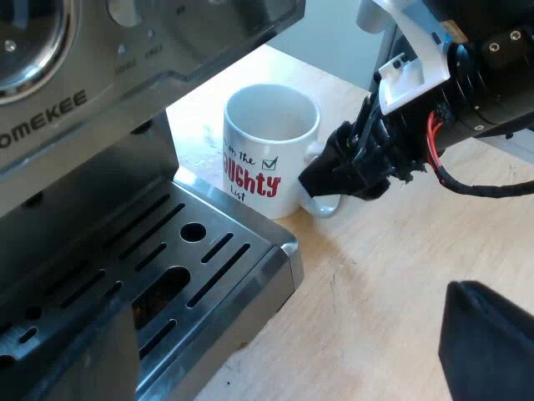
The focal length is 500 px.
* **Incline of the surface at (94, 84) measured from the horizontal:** 88 degrees
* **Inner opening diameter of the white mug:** 0.078 m
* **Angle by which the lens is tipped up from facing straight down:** 44 degrees
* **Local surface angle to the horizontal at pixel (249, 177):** 87 degrees
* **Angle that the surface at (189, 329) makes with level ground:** 4 degrees
